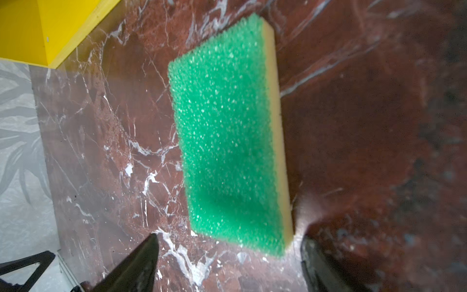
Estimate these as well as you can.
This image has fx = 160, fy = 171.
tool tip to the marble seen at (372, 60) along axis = 18 mm
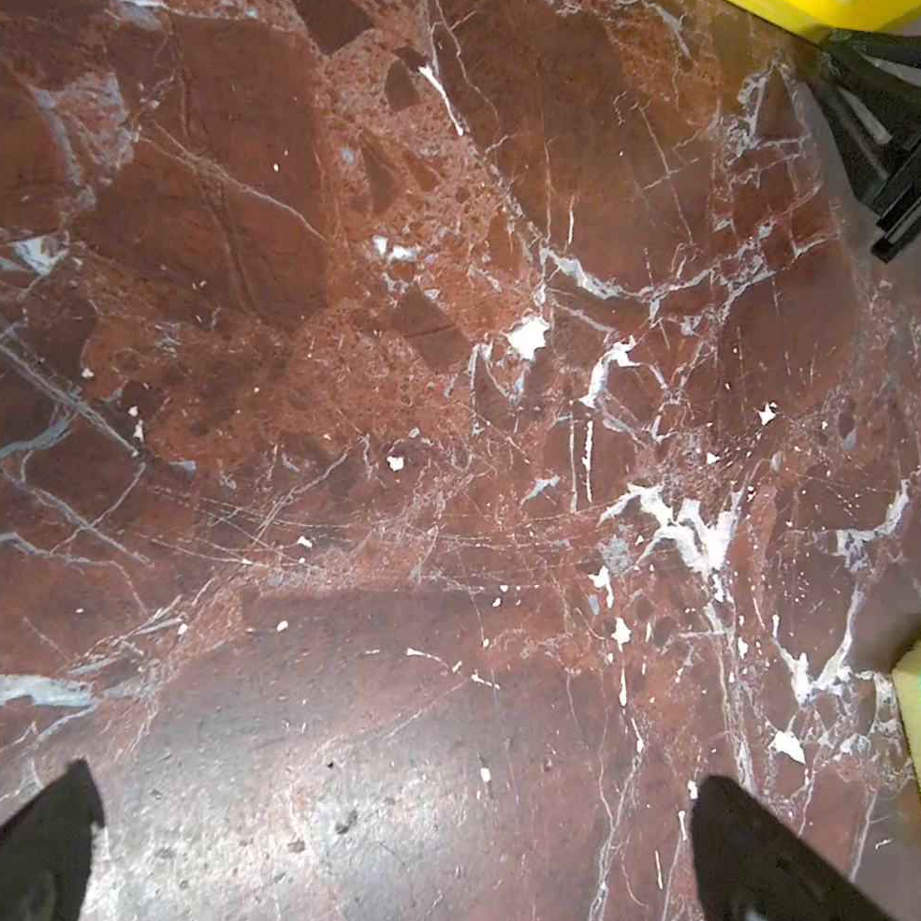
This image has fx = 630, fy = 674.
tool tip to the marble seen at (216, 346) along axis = 127 mm
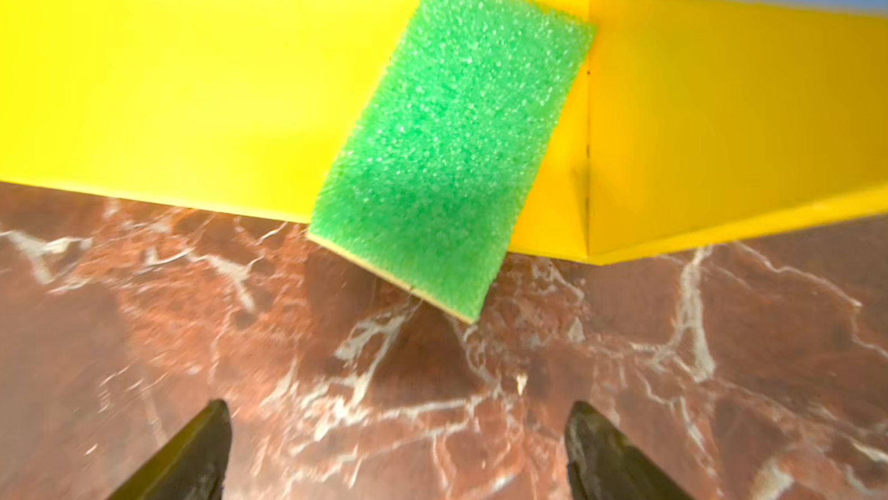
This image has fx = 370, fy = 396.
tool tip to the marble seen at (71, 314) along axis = 56 mm
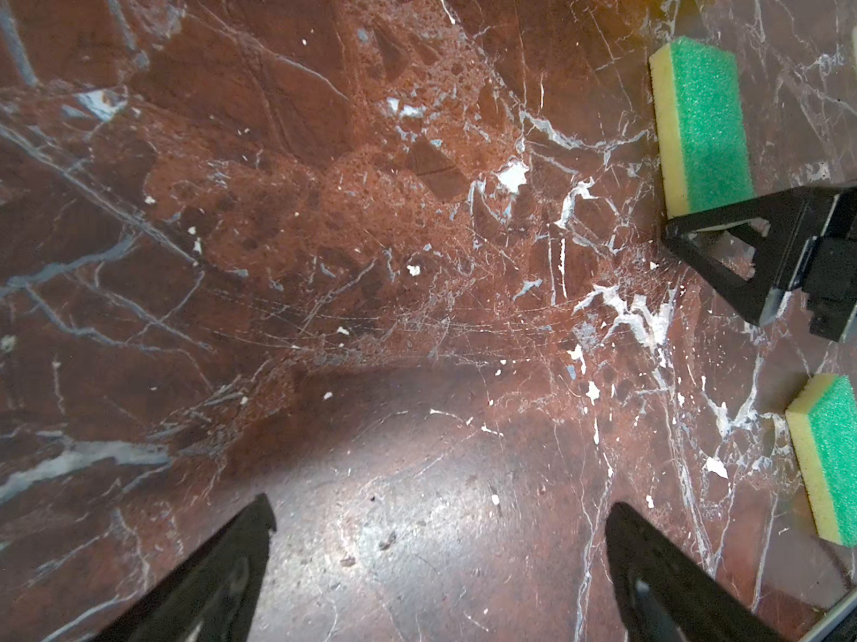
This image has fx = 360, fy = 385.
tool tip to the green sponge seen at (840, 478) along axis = 144 mm
